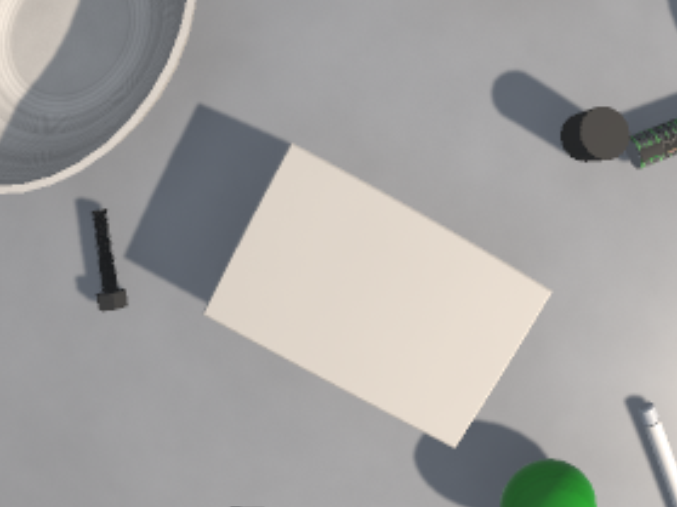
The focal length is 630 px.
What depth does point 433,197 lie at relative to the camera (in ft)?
0.84

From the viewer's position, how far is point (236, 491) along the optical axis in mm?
274

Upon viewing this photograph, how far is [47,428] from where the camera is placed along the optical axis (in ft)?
0.90

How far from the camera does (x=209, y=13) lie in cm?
25.2

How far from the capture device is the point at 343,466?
10.65 inches

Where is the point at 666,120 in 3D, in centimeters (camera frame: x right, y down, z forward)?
(14.1, -6.2, 24.8)

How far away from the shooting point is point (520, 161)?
0.25 m

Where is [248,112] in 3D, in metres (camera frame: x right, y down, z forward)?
(-0.037, -0.058, 0.256)

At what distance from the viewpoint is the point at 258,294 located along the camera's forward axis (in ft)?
0.75

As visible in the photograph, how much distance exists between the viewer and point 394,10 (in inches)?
9.80
